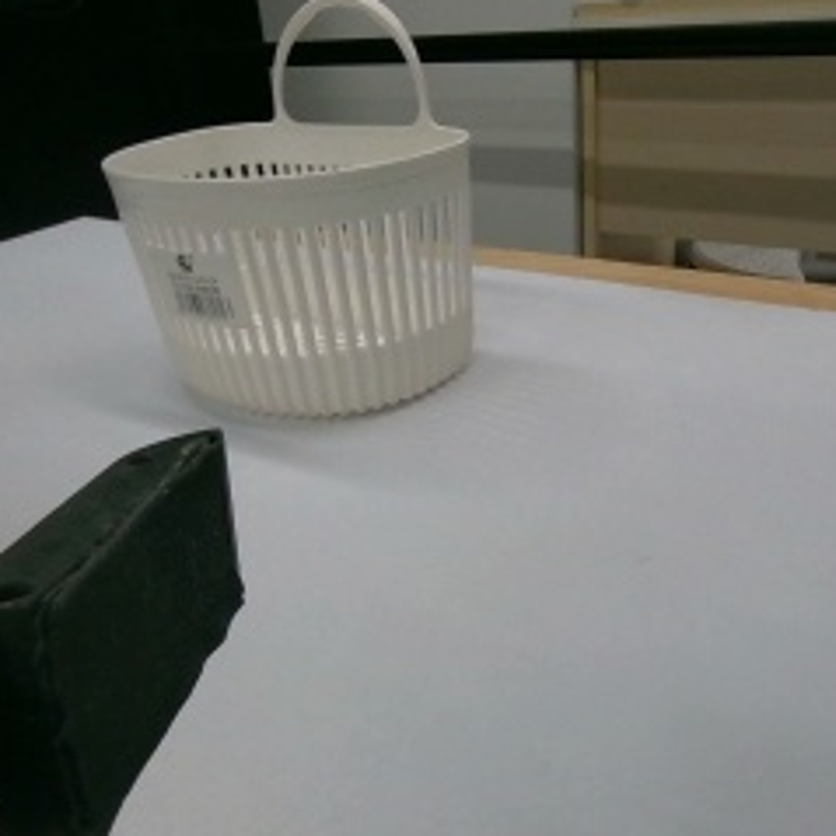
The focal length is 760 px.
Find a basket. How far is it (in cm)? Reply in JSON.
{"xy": [299, 218], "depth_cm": 26.8}
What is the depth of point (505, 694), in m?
0.188
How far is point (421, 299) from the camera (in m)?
0.306
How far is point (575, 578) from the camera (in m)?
0.223
